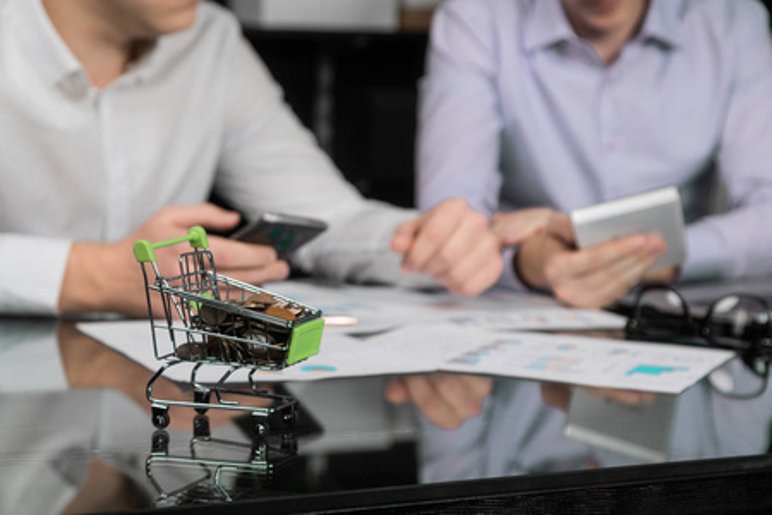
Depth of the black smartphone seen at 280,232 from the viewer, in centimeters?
It's about 121.4 centimeters away.
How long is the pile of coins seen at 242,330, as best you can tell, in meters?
I'd put the pile of coins seen at 242,330 at 0.081 meters.
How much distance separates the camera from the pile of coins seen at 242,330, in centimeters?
It's about 85.6 centimeters away.
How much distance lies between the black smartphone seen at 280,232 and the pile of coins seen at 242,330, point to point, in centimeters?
That's roughly 36.4 centimeters.
